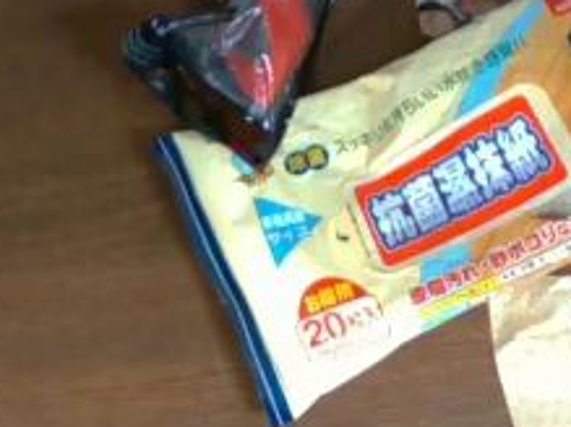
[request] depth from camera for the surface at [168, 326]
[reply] About 37.6 cm.
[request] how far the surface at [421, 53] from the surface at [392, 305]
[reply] About 11.4 cm.
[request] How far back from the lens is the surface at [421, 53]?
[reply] About 38.0 cm.
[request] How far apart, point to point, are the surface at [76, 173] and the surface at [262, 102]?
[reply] About 8.7 cm.
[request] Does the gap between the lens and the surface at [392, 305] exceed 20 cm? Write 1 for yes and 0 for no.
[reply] 1
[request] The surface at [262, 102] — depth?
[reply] About 37.8 cm.
